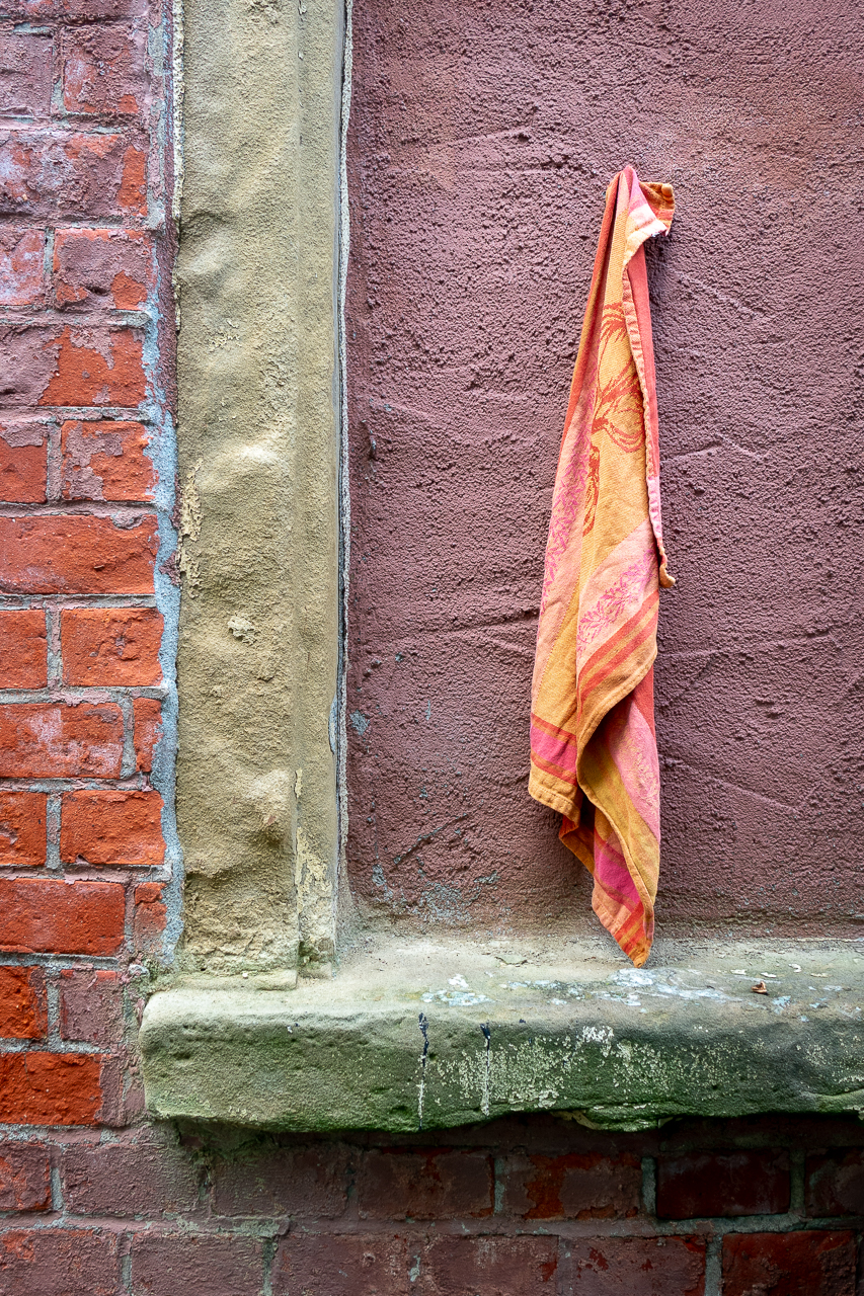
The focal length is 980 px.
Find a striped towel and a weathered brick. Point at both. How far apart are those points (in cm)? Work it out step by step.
Striped towel: pixel (606, 588), depth ≈ 80.6 cm
Weathered brick: pixel (572, 1186), depth ≈ 82.9 cm
Offset in the image plane ≈ 50.4 cm
Depth offset = 82.9 − 80.6 = 2.3 cm
Total distance = √(offset in the image plane² + depth offset²) = √(50.4² + 2.3²) = 50.5 cm
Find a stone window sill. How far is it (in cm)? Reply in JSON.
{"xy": [516, 1040], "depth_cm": 76.5}
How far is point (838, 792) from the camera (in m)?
0.912
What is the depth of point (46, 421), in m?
0.797
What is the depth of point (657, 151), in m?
0.907
